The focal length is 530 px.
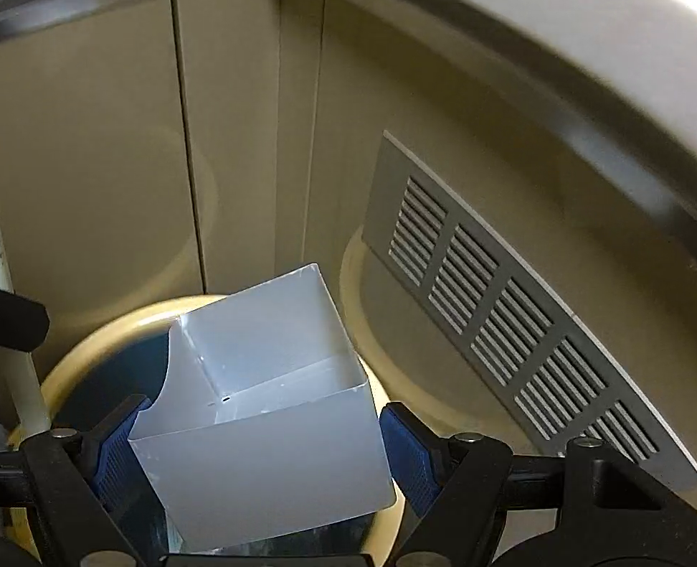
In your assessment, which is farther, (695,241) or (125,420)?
(695,241)

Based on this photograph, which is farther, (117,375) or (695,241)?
(117,375)

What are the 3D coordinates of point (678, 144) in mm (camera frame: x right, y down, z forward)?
(96, -39, 129)

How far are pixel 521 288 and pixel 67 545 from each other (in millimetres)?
217

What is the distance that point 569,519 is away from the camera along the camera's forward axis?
68 millimetres

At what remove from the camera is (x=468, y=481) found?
82 mm

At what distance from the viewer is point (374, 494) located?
0.126m

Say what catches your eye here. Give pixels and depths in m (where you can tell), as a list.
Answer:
- translucent white plastic box [272,420]
- grey slatted vent panel [523,334]: 0.248 m

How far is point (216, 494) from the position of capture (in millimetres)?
118

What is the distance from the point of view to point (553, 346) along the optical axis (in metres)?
0.233

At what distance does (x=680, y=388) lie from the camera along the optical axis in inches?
6.99

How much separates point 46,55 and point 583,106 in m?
0.256

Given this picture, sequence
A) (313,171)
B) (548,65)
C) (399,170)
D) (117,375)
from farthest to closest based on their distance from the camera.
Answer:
1. (117,375)
2. (313,171)
3. (399,170)
4. (548,65)

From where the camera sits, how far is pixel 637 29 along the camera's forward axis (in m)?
0.123

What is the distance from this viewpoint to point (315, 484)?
12.2 cm

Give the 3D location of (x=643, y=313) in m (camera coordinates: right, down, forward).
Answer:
(0.114, 0.011, 0.184)

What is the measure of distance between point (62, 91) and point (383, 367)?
286 millimetres

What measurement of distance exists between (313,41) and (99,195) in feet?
0.560
